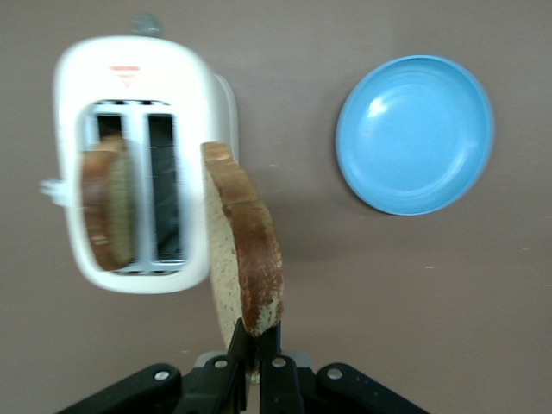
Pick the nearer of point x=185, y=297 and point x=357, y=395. Point x=357, y=395
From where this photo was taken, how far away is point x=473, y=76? 16.9 inches
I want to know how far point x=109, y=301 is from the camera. 18.6 inches
